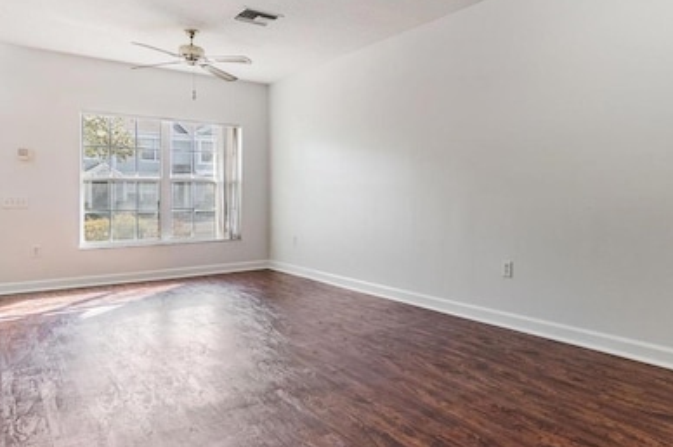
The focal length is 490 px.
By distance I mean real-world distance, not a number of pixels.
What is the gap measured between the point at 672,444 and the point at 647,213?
4.84 ft

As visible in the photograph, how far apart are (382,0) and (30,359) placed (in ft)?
11.9

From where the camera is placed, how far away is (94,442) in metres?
2.37

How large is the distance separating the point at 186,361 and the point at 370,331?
4.34 feet

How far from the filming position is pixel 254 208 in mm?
7372

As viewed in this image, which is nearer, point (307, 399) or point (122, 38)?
point (307, 399)

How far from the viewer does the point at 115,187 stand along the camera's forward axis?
6.56 m

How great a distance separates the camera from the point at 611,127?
9.99ft

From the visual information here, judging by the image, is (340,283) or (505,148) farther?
(340,283)

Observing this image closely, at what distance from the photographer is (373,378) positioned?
2931mm

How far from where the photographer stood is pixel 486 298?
13.2 ft

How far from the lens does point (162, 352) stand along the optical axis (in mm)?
3634

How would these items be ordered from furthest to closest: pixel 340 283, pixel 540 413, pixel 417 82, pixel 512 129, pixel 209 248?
pixel 209 248, pixel 340 283, pixel 417 82, pixel 512 129, pixel 540 413

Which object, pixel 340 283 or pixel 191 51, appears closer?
pixel 191 51

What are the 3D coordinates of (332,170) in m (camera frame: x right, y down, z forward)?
(-0.01, -0.65, 5.97)

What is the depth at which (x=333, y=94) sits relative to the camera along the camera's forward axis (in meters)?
5.89

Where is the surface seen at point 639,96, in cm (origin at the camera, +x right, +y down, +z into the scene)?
(197, -83, 288)

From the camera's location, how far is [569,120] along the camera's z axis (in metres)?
3.31

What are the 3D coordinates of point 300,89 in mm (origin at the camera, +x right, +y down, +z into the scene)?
(-421, -1771, 6517)

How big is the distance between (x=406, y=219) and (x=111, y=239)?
3.83 m

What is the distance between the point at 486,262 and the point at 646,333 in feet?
4.51

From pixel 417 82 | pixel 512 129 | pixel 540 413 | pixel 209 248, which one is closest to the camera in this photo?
pixel 540 413

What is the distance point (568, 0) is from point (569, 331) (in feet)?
7.91
